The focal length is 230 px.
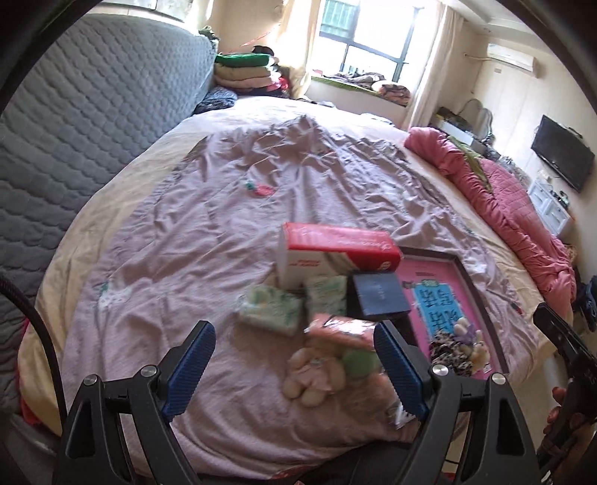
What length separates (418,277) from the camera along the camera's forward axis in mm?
406

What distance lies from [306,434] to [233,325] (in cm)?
16.4

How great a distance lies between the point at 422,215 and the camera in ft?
1.827

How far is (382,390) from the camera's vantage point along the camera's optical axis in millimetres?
215

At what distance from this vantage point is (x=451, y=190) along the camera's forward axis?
33.58 inches

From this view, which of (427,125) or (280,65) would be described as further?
(427,125)

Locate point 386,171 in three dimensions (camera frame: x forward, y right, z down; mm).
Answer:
(751, 331, -330)

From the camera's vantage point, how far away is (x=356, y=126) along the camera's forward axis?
3.910ft

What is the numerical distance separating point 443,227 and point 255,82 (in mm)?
1689

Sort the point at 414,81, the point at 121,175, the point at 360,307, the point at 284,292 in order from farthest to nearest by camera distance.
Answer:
the point at 414,81 > the point at 121,175 > the point at 284,292 > the point at 360,307

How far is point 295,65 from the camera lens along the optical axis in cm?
183.0

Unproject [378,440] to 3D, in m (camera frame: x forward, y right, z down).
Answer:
(0.211, 0.104, 0.228)

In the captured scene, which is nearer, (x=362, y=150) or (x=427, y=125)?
(x=362, y=150)

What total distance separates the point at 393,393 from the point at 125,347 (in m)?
0.333

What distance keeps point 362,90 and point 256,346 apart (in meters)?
3.191

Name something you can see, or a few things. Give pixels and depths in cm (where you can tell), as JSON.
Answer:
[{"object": "grey quilted headboard", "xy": [93, 123]}, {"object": "pink soft packet", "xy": [343, 328], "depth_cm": 24.8}, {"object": "small pale plush toy", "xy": [468, 336], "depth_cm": 29.1}, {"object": "wrinkled mauve bedsheet", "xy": [231, 209], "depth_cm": 44.4}, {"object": "small dark blue box", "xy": [381, 297], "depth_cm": 29.1}, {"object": "pink printed liner", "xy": [448, 284], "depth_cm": 41.2}]

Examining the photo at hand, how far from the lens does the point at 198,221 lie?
1.308 ft

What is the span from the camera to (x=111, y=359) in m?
0.195
